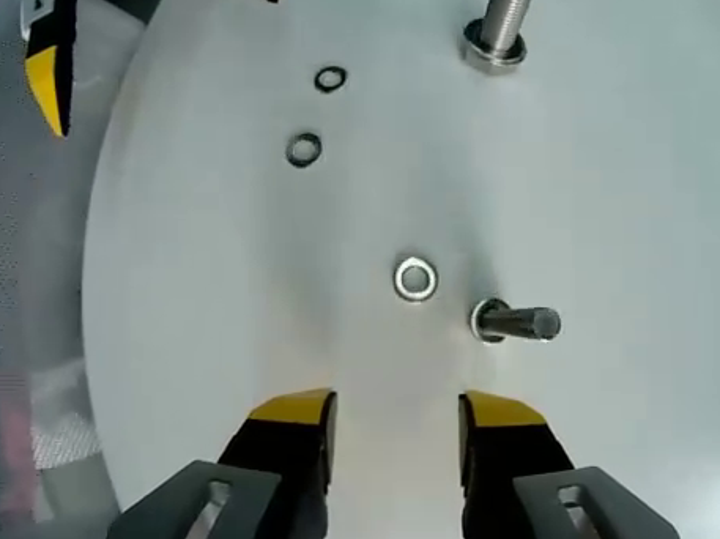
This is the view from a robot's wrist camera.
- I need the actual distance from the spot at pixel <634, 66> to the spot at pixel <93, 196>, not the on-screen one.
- Approximately 395 millimetres.
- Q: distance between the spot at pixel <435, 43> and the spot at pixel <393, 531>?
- Approximately 264 millimetres.
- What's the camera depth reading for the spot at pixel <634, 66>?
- Approximately 150 millimetres.
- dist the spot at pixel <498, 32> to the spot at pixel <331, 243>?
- Approximately 135 millimetres.
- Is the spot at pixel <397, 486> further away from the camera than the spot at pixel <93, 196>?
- No.
